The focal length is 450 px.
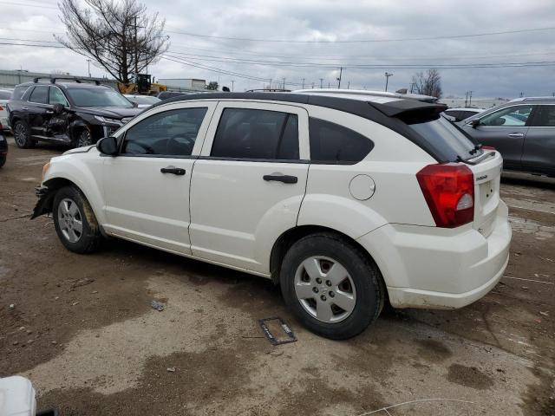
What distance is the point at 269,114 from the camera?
11.2 feet

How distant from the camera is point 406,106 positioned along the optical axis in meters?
3.06

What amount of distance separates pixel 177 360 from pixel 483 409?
186cm

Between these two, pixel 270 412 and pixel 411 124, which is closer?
pixel 270 412

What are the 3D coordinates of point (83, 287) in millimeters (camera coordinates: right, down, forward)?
(-1726, 706, 4051)

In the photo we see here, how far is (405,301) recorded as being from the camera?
2900mm

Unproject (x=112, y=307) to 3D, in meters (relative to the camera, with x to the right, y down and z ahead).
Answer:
(-1.34, 0.80, 3.68)

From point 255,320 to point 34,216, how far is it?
10.2ft

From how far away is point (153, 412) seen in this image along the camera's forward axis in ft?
8.19

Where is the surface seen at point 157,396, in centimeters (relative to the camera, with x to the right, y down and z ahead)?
(-69, 109, 262)

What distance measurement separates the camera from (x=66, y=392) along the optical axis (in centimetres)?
265

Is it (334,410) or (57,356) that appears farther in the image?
(57,356)

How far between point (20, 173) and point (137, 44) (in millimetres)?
27890

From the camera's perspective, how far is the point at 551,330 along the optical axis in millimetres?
3473

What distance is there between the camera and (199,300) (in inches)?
151

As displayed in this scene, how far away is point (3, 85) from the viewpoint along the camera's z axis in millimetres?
47062

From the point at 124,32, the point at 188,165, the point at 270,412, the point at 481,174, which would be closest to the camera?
the point at 270,412

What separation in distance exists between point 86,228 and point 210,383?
2.58m

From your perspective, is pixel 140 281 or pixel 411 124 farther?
pixel 140 281

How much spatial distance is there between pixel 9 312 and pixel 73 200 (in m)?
1.42

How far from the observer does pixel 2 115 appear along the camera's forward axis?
1477 cm

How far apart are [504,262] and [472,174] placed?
820 mm

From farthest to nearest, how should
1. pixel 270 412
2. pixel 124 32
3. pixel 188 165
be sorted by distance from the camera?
pixel 124 32
pixel 188 165
pixel 270 412
